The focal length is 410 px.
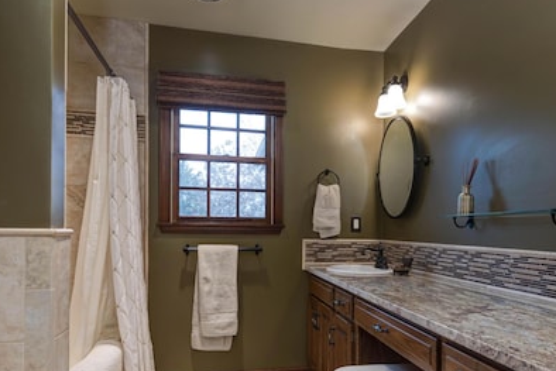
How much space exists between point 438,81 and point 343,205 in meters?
1.17

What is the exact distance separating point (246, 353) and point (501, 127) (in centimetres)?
229

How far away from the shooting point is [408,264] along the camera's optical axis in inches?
92.3

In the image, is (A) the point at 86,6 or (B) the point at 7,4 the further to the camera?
(A) the point at 86,6

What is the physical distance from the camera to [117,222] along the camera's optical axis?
2.38m

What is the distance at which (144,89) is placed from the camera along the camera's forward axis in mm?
3062

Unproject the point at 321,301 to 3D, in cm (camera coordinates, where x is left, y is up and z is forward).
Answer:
(-29, -76, 259)

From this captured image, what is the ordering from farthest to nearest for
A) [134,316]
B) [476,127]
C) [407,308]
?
[134,316], [476,127], [407,308]

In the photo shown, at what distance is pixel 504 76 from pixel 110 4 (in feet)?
7.94

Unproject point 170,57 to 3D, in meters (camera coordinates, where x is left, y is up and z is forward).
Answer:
(0.72, 0.87, 3.12)

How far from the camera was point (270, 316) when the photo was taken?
9.87 ft

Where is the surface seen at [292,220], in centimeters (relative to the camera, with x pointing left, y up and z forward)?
(-13, -27, 308)

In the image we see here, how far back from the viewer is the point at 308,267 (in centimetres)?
302

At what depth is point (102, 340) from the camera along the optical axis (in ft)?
7.82

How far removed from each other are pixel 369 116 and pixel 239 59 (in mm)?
1050

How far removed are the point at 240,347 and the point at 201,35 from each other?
2.26 metres

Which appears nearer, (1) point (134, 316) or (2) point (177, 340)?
(1) point (134, 316)

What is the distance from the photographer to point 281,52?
3.21 m

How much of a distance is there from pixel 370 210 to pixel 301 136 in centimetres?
78

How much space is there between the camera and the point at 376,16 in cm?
276

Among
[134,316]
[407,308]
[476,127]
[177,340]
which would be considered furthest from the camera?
[177,340]

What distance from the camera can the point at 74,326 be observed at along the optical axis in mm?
2294

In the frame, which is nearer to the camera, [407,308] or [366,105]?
[407,308]
